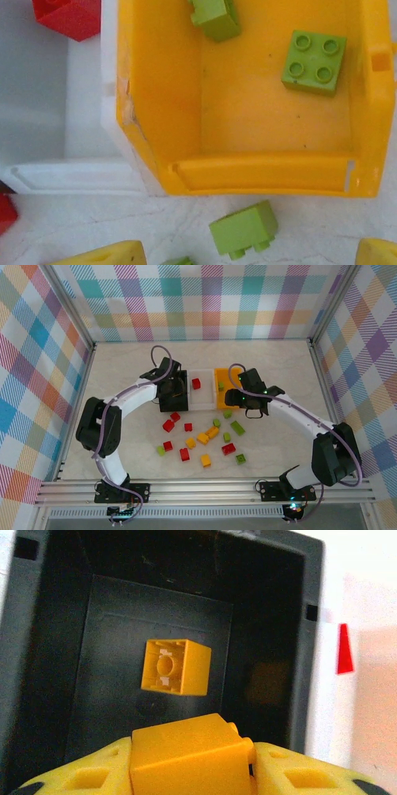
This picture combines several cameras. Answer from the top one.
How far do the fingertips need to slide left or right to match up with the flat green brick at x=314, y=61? 38 mm right or so.
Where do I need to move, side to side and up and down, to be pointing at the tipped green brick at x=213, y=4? Adjust 21 mm left and 63 mm up.
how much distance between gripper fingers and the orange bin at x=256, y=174 Close to 73 mm.
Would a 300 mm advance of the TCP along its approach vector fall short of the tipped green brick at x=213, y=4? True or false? false
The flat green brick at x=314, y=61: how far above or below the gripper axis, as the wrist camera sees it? Jog 33 mm up.
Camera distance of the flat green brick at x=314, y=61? Approximately 178 mm.
